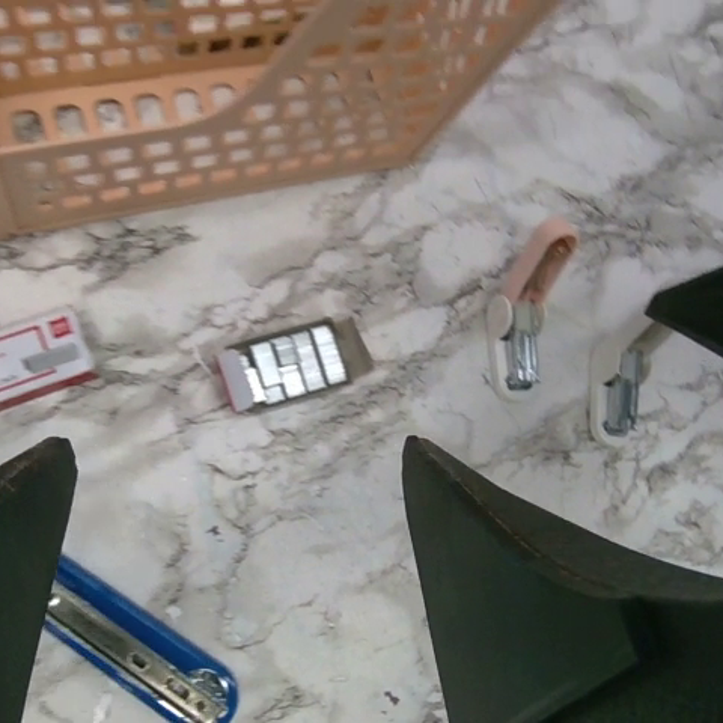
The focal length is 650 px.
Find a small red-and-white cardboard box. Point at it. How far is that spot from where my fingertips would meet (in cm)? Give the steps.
Where the fingertips would meet: at (236, 452), depth ~ 14.9 cm
Small red-and-white cardboard box: at (29, 360), depth ~ 33.5 cm
Forward = object depth - fingertip depth = 33.5 - 14.9 = 18.6 cm
Right of the fingertips ~ -11.6 cm
Down from the fingertips ~ -2.3 cm
Straight-line distance = sqrt(forward**2 + right**2 + down**2) = sqrt(18.6**2 + (-11.6)**2 + (-2.3)**2) = 22.0 cm
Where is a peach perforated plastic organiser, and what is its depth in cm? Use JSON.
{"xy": [109, 109], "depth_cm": 38.5}
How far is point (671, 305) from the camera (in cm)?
31.5
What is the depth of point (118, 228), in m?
0.376
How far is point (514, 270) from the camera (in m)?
0.398
